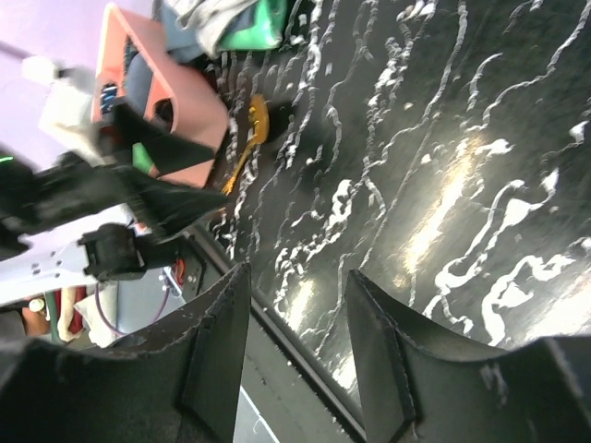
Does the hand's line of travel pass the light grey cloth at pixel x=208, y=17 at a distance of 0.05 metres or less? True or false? false
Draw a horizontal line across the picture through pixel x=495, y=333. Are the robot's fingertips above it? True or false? true
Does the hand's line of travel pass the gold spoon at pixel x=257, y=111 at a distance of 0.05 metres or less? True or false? false
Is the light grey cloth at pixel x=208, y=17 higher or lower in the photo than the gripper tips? higher
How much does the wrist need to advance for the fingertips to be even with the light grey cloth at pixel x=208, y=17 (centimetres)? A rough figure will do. 37 centimetres
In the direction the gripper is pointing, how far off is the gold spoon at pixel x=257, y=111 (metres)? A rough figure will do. 0.29 metres
